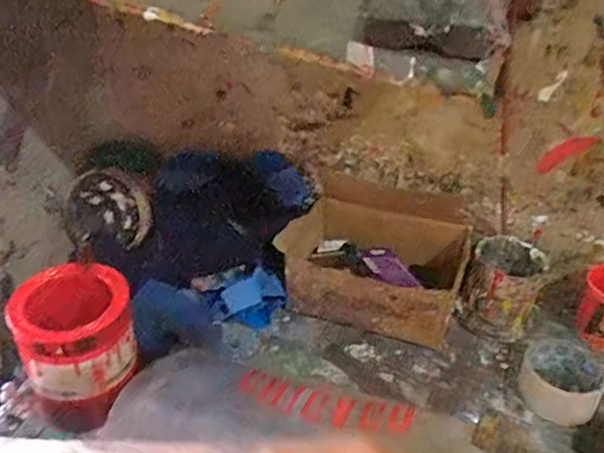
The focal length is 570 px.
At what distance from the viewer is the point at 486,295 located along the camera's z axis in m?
0.69

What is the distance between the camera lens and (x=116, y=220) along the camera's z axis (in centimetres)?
78.6

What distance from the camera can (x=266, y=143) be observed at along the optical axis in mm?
805

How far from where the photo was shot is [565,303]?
2.271 feet

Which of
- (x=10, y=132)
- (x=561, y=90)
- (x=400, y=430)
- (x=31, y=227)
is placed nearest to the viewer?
(x=400, y=430)

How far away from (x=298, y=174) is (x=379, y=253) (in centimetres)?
16.1

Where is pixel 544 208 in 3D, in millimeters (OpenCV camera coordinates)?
(297, -22, 693)

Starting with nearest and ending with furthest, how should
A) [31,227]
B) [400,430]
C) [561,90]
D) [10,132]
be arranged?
1. [400,430]
2. [561,90]
3. [10,132]
4. [31,227]

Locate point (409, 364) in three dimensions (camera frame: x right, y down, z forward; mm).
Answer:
(126, 161, 663)

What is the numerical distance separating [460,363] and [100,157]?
1.774 ft

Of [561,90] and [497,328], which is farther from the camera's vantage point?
[497,328]

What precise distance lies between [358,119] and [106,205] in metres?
0.36

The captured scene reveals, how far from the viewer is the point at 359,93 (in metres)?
0.68

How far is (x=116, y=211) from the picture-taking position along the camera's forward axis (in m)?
0.78

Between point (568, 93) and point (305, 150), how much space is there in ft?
1.10

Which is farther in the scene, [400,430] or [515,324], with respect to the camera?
[515,324]

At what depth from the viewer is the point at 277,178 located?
0.81 m

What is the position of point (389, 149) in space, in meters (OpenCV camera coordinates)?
(0.111, -0.098, 0.722)

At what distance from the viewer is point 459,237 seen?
2.490ft

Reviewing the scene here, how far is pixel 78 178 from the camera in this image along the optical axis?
797 millimetres

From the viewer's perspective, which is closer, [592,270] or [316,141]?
[592,270]

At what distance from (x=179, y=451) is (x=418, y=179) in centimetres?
48.1

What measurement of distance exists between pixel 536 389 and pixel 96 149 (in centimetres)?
62.2
